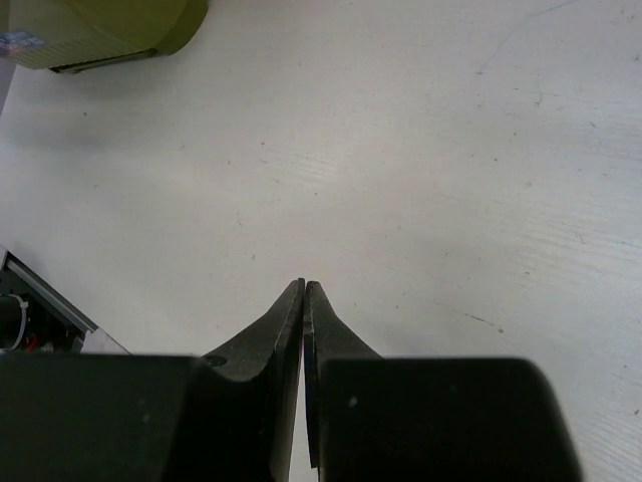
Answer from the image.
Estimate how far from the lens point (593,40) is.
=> 21.1cm
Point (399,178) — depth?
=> 25.8cm
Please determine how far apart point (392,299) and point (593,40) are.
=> 18.2cm
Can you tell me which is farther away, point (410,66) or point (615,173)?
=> point (410,66)
